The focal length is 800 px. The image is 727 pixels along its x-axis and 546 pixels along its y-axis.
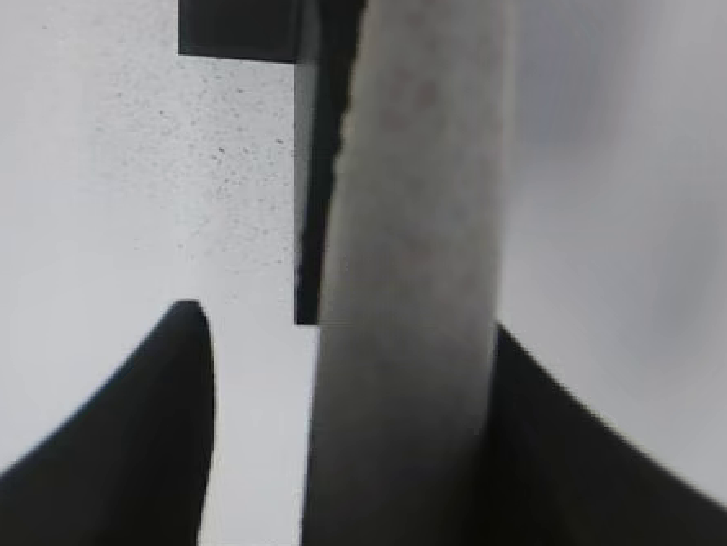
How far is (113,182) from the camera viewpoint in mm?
217

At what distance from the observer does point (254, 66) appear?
0.202 meters

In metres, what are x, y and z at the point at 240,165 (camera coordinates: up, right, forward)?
(0.029, -0.034, 0.218)

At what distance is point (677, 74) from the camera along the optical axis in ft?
0.697

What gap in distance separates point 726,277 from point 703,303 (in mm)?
11

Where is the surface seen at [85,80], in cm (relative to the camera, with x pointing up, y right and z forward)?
(4.9, -7.1, 20.1)

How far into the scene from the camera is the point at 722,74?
0.700 ft

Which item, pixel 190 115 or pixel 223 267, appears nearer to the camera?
pixel 190 115

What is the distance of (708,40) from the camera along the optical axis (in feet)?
0.680

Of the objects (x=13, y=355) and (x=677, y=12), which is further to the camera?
(x=13, y=355)

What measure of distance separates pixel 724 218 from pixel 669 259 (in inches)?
0.76

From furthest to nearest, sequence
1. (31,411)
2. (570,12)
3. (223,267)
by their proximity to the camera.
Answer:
(31,411), (223,267), (570,12)

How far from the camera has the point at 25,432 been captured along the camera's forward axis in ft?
0.872

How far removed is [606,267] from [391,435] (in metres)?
0.170

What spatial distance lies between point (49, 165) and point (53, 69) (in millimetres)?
28

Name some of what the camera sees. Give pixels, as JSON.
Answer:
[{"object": "pale grey knife handle", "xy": [412, 161]}]

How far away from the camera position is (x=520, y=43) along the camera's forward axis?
0.671 ft

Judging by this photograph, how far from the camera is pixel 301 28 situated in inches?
7.40
